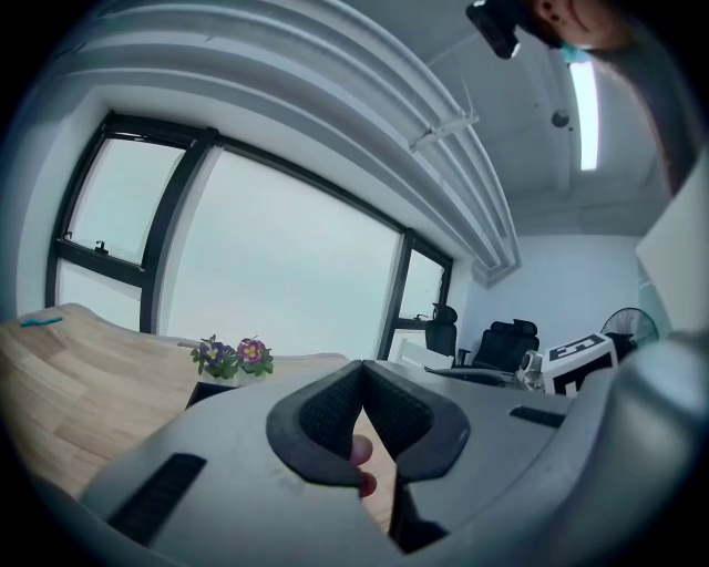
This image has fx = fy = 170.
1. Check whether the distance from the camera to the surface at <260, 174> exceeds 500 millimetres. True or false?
True
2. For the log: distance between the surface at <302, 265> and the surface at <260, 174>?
Straight line: 638 millimetres.
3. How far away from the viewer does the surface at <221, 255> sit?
About 769 millimetres.
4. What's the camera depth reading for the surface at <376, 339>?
Roughly 1416 millimetres.
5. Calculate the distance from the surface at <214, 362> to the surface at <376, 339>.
Straight line: 1279 millimetres.
